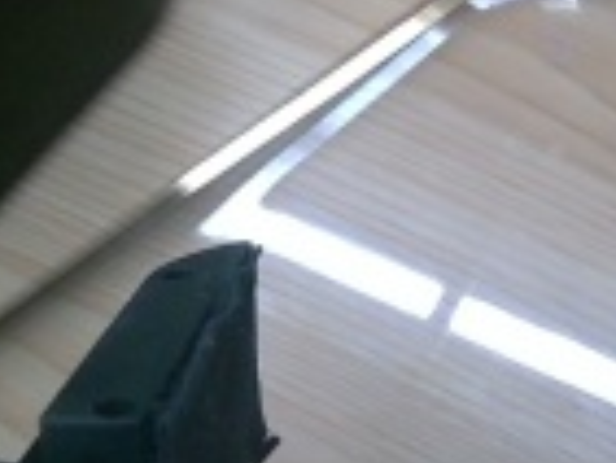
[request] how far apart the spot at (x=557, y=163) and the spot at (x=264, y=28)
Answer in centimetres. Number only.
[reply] 7
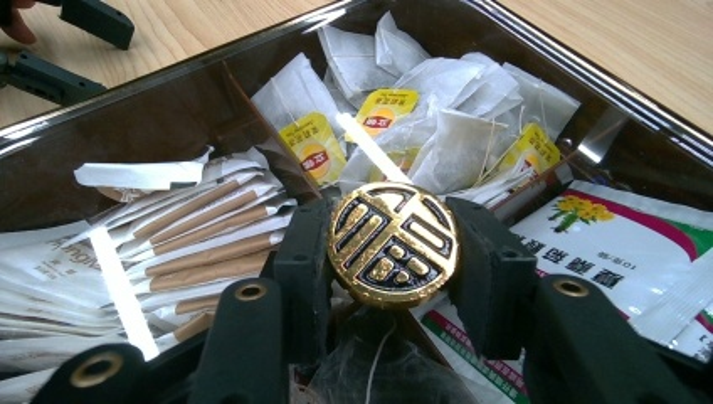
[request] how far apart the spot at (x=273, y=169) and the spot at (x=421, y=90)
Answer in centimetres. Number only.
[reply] 7
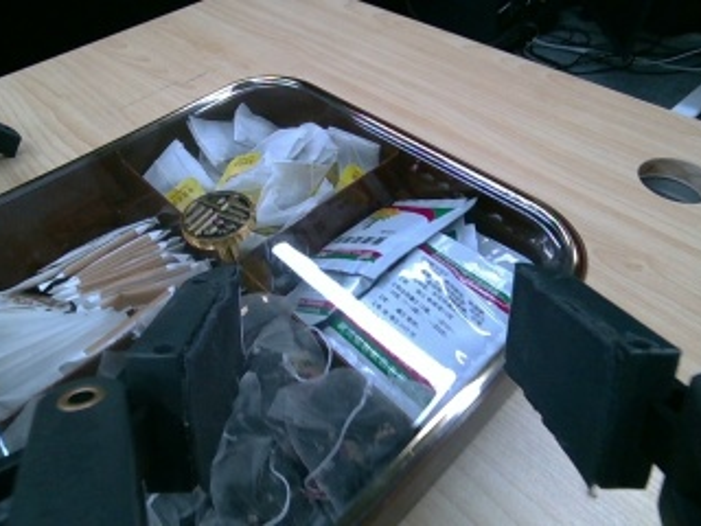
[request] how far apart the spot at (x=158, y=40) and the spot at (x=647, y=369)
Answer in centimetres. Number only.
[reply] 58
